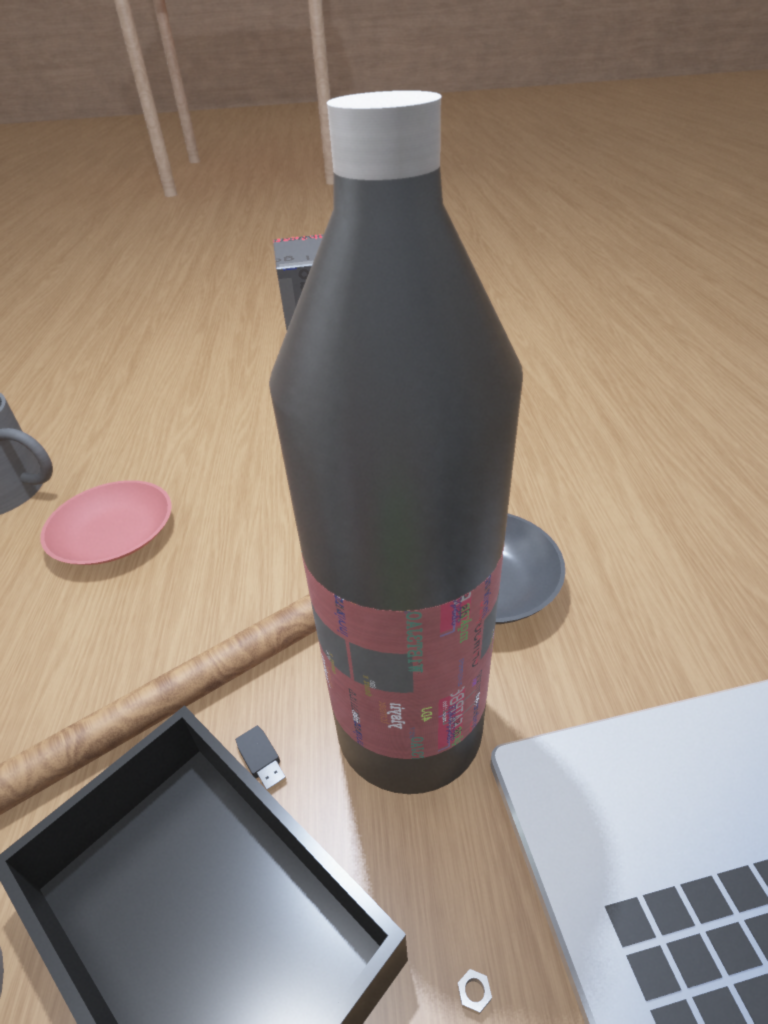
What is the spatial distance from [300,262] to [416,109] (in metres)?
0.27

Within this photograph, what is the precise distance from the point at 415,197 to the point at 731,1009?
12.87 inches

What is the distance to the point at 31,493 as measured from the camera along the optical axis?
547mm

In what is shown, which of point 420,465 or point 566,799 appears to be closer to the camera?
point 420,465

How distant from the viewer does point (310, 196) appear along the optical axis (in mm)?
1336

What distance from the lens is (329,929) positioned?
280 millimetres

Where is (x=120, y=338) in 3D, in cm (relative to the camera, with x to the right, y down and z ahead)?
(-35.5, -23.3, 80.5)

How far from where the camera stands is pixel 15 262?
1080 mm

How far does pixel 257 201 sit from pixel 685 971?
57.00 inches

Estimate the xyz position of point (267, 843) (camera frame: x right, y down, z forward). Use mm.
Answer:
(-60, 171, 310)

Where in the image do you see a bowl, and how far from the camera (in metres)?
(106,522), 0.510 metres

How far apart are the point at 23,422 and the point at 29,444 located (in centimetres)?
18.2

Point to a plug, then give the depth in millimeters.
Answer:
[261,757], 340 millimeters

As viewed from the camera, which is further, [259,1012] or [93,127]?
[93,127]

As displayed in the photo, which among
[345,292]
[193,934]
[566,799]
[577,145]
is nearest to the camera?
[345,292]

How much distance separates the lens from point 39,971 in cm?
27.5

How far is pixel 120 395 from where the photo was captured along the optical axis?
0.69 metres

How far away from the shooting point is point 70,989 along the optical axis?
0.24 metres

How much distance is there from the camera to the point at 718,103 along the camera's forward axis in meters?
2.02
